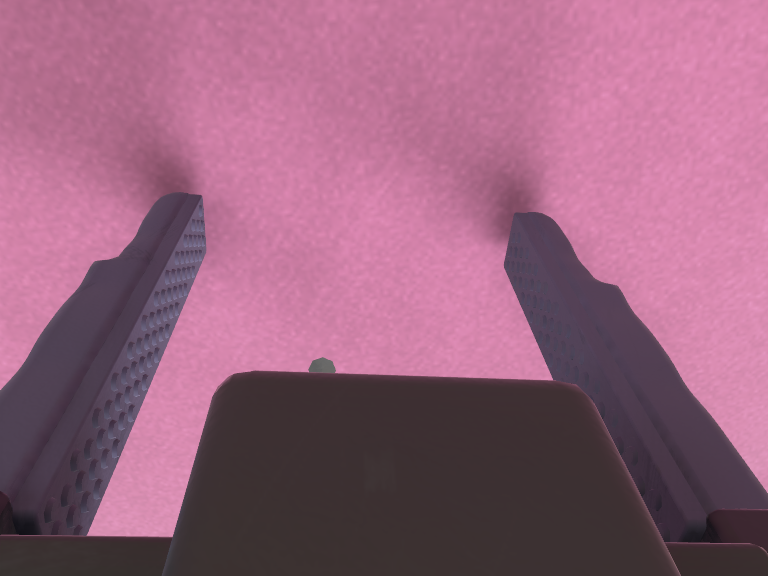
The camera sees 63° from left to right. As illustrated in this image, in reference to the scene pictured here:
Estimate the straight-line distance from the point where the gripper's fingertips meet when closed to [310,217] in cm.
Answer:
1.4

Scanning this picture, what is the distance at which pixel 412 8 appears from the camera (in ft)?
0.476

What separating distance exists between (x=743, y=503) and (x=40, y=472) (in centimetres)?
9.2

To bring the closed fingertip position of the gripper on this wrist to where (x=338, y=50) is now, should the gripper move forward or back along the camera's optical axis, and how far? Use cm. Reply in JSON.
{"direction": "back", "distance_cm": 1.8}

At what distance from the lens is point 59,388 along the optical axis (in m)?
0.092

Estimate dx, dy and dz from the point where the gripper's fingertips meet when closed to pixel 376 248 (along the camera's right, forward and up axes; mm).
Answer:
(4, 9, -4)

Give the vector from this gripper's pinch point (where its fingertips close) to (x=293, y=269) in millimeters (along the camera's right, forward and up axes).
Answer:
(-19, 11, -10)

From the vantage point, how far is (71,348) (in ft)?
0.330

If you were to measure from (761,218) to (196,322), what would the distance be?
6.55 inches

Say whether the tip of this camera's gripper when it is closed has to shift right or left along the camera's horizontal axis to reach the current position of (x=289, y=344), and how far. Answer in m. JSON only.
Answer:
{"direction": "left", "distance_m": 0.023}

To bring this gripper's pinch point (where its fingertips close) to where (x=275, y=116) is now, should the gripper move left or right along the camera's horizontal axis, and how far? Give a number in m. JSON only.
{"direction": "left", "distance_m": 0.020}

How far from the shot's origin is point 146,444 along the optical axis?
211 mm

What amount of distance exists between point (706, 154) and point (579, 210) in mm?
36

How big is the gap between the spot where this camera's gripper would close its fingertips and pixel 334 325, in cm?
3.5

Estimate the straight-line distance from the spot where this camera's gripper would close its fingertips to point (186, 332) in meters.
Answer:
0.064

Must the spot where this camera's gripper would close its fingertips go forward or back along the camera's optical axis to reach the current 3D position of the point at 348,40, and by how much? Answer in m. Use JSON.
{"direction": "back", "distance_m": 0.020}

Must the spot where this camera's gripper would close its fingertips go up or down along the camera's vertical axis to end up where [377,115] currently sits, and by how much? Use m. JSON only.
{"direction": "up", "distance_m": 0.028}

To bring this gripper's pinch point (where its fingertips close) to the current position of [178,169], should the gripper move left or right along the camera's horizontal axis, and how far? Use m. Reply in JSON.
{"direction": "left", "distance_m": 0.047}

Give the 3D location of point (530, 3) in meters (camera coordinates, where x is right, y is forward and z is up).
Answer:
(0.034, 0.146, 0.066)

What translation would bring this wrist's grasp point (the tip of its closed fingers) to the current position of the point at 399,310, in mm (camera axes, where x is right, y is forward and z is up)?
(11, 21, -22)
